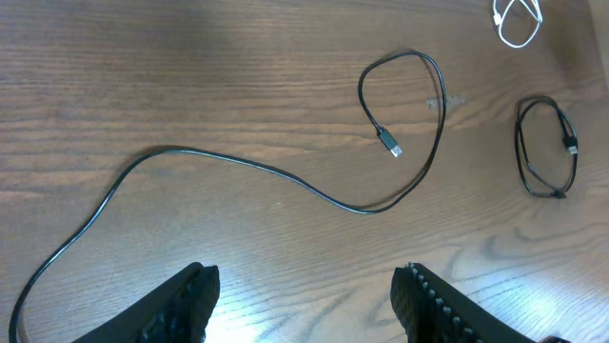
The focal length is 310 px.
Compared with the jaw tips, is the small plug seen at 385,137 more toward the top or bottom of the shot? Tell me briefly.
The small plug seen at 385,137 is nearer the top of the shot than the jaw tips.
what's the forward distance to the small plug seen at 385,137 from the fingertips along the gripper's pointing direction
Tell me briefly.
Roughly 13.1 inches.
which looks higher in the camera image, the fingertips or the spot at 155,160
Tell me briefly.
In the camera image, the spot at 155,160 appears higher than the fingertips.
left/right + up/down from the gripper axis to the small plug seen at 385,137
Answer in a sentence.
Move 4.3 inches right and 2.9 inches down.
